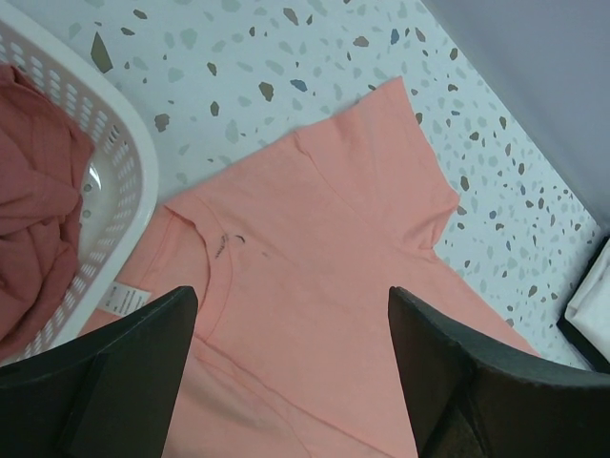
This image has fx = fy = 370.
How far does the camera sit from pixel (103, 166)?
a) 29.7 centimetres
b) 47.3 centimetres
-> a)
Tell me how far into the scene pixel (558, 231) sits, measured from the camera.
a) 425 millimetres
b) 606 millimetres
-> b)
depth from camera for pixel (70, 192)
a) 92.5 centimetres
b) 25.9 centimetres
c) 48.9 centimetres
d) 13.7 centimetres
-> b)
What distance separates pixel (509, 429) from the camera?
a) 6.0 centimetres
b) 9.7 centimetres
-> a)
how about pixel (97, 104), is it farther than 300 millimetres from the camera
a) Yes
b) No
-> b)
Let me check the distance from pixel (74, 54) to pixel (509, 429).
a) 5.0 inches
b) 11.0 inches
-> b)
